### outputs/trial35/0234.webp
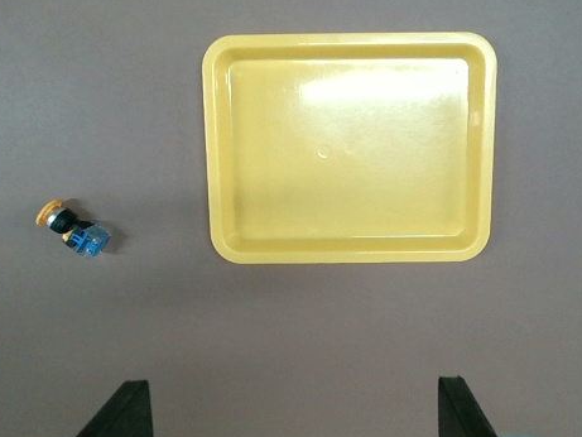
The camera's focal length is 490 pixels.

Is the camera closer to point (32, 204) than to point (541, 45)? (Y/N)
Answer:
N
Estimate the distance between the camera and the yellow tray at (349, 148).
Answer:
roughly 585 mm
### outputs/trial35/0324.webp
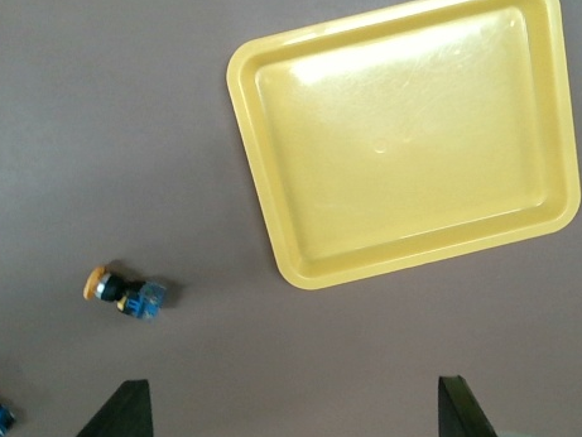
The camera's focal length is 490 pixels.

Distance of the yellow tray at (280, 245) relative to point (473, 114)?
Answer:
roughly 248 mm
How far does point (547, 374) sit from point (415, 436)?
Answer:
roughly 179 mm
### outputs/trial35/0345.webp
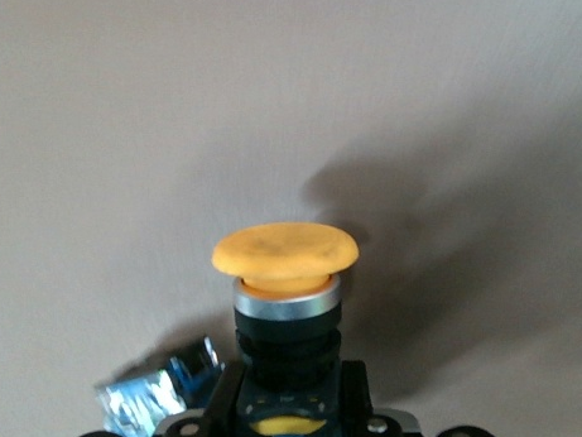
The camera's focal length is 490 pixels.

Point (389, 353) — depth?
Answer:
roughly 166 mm
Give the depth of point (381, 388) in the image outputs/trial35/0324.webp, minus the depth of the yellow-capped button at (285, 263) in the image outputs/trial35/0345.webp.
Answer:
467 mm
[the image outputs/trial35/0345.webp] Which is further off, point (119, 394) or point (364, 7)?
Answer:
point (119, 394)
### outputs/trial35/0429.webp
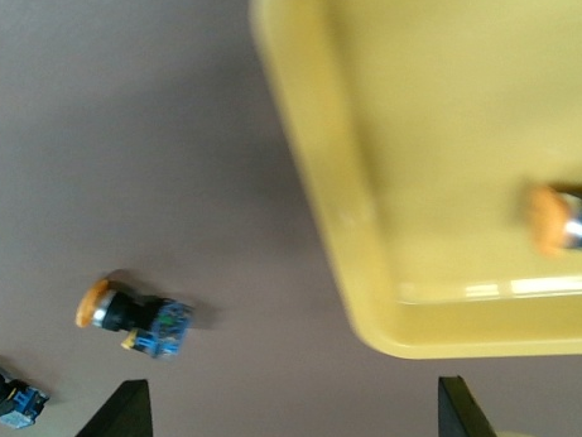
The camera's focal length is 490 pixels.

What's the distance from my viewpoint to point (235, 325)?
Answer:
roughly 392 mm
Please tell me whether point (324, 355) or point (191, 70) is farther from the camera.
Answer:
point (324, 355)
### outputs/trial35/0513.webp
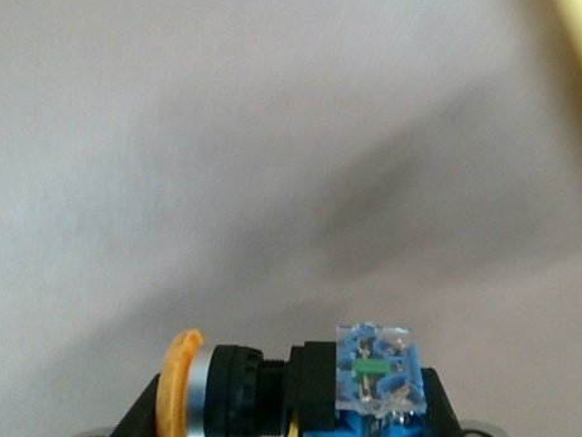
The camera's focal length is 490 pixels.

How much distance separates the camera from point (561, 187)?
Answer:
roughly 184 mm
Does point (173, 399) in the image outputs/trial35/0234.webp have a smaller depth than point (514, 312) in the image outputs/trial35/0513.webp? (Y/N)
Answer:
N
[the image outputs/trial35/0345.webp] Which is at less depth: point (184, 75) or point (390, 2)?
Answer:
point (390, 2)
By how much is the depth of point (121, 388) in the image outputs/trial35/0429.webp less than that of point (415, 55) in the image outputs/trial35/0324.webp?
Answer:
343 mm
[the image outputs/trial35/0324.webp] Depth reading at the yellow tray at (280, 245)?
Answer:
roughly 522 mm
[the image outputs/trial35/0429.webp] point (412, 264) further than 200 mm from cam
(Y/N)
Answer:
Y
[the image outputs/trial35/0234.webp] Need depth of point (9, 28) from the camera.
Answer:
roughly 595 mm
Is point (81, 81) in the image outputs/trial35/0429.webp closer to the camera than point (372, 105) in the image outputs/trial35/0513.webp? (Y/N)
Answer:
N
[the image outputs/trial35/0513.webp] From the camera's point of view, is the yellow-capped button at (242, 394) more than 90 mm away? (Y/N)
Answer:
Y
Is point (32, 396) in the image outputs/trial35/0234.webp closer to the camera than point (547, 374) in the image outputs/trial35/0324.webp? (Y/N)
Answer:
N
